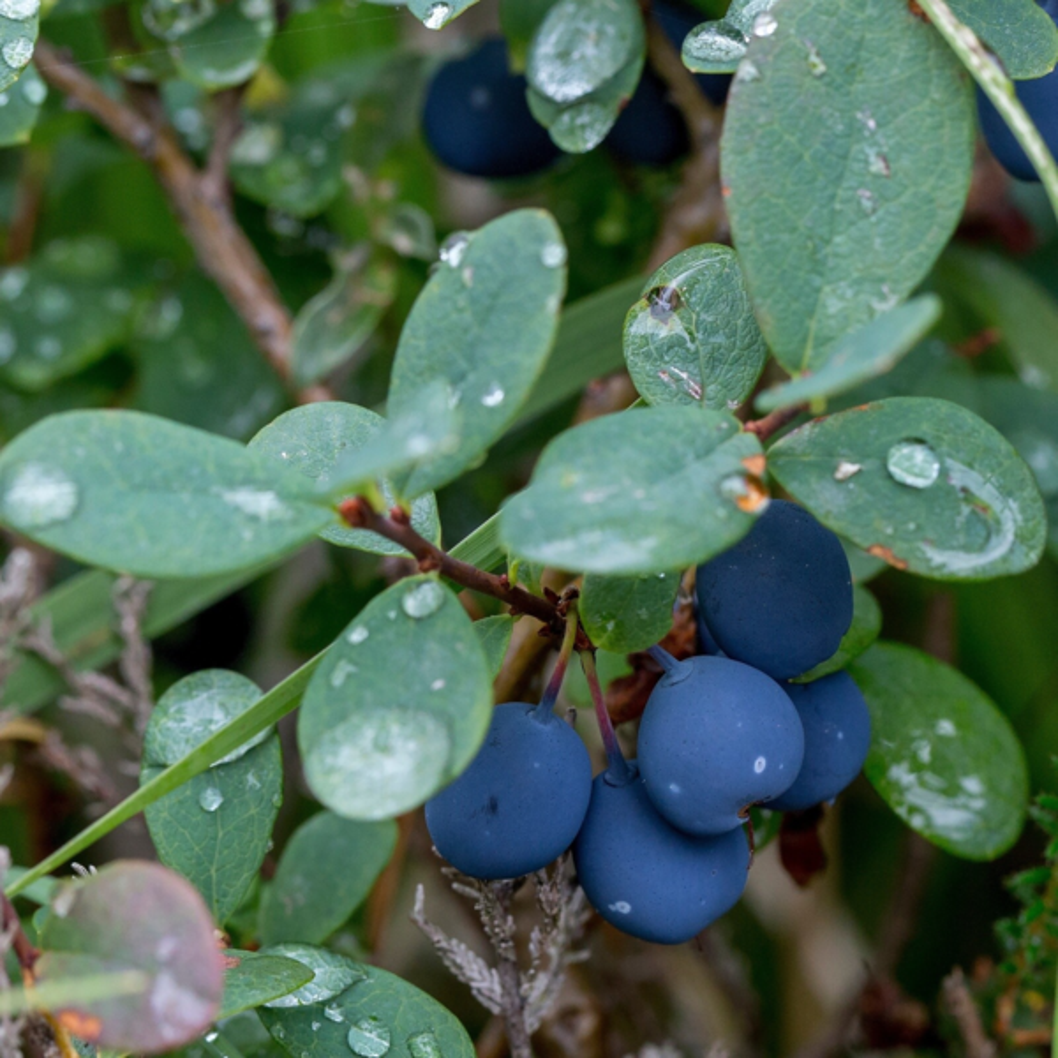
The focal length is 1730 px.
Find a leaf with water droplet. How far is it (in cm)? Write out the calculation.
Location: (480, 337)
Opposite edges: (413, 496), (536, 210)
Apparent span = sqrt((536 - 413)^2 + (496 - 210)^2) = 311 px
Actual span ≈ 1.5 cm
Depth = focal length * actual span / apparent span = 1730 * 1.5 / 311 = 8.3 cm
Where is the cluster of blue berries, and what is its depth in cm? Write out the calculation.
Location: (685, 748)
Opposite edges: (484, 879), (850, 600)
Apparent span = sqrt((850 - 484)^2 + (879 - 600)^2) = 460 px
Actual span ≈ 2.5 cm
Depth = focal length * actual span / apparent span = 1730 * 2.5 / 460 = 9.4 cm
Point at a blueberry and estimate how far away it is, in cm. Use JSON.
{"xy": [514, 797], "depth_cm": 9.2}
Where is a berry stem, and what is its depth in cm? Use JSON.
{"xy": [605, 722], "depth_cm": 10.0}
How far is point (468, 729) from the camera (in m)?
0.081
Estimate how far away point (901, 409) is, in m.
0.090
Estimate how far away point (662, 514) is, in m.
0.080
